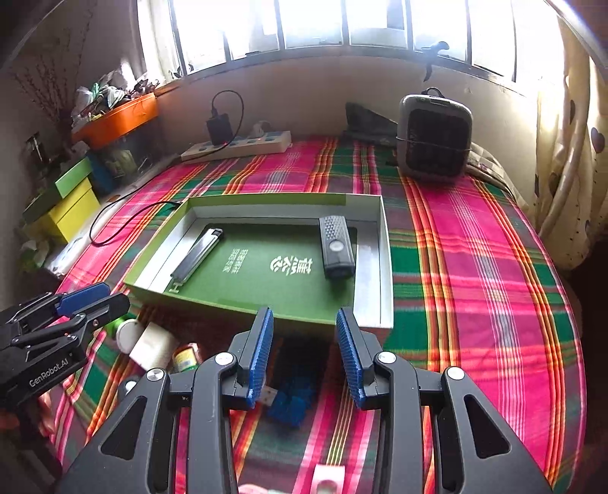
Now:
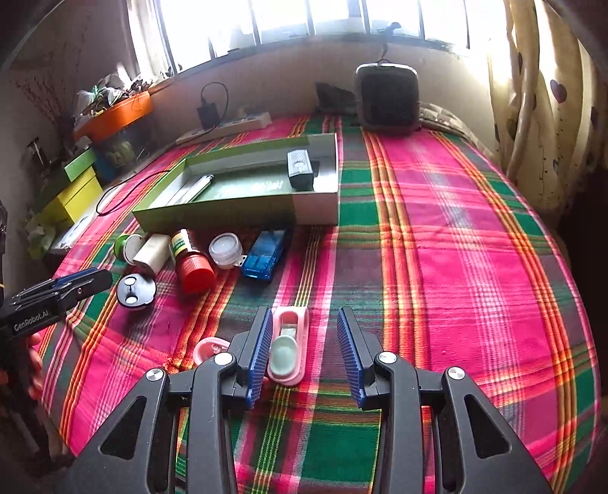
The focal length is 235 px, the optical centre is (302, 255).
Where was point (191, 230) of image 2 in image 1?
[197, 321]
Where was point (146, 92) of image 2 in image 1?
[152, 94]
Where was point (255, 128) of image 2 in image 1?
[273, 152]
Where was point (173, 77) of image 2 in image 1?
[182, 78]
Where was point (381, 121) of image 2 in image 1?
[424, 168]
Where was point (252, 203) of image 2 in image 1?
[279, 322]
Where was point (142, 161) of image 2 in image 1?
[143, 173]
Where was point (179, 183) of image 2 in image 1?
[182, 229]
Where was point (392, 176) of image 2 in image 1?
[442, 264]
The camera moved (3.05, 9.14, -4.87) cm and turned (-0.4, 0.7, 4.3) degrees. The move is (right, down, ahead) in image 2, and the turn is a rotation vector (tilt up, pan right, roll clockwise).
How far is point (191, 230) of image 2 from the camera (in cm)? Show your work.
Same point in image 1: (197, 321)
Lens distortion: too large to triangulate
Depth ≈ 23.6 cm
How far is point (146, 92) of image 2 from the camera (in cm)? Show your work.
Same point in image 1: (152, 94)
Lens distortion: too large to triangulate
Depth ≈ 46.9 cm
